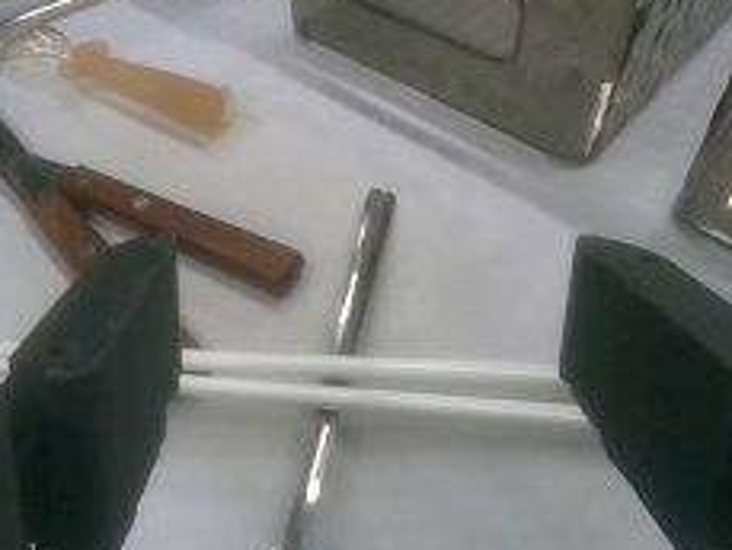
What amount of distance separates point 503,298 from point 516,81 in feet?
0.267

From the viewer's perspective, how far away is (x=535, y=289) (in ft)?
0.746

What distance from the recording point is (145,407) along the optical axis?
7.8 centimetres

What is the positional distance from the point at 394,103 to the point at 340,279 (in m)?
0.094

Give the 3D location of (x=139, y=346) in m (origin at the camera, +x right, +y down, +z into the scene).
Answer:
(-0.025, 0.008, 0.076)

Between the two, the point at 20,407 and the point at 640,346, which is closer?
the point at 20,407

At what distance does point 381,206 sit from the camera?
244mm

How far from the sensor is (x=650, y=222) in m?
0.245

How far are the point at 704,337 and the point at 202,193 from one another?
0.669ft

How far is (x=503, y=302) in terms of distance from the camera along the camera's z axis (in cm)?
22.4

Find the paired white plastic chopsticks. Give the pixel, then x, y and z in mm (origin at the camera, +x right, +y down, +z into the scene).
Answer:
(353, 385), at (-4, 32, 206)

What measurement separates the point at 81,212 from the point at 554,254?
0.534ft

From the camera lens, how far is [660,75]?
27.5 centimetres

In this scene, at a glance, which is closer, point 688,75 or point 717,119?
point 717,119

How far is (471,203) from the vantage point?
251mm

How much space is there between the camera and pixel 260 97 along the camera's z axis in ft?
0.945

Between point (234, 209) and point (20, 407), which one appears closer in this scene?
point (20, 407)

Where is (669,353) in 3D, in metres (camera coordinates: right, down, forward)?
(0.034, 0.009, 0.081)
